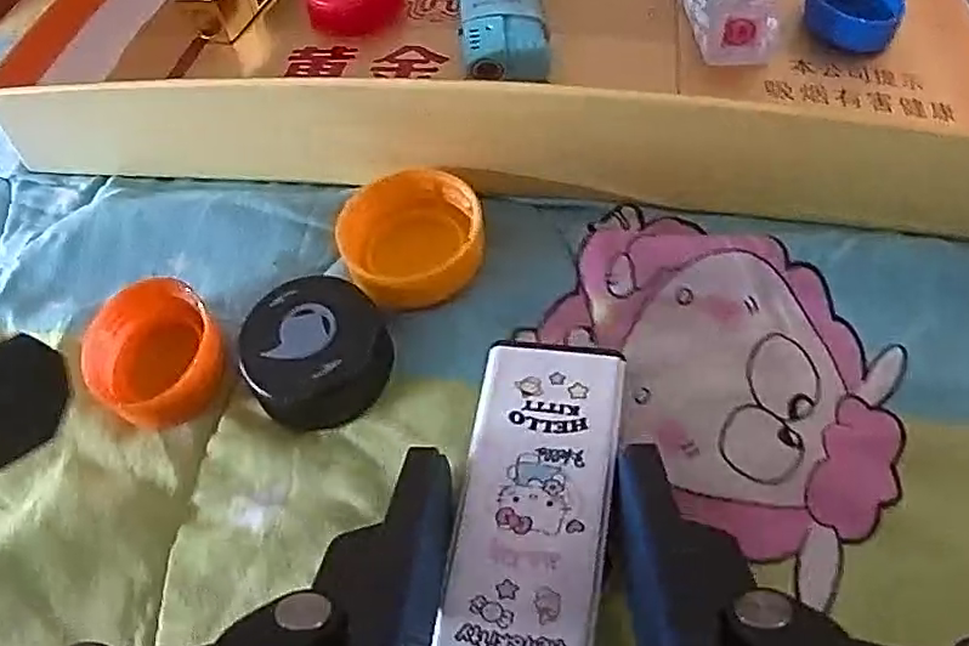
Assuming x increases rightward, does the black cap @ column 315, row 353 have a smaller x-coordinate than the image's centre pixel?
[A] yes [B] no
A
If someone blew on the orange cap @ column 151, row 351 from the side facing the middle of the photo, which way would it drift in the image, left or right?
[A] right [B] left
B
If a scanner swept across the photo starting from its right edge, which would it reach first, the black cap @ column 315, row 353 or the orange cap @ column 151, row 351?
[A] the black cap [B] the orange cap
A
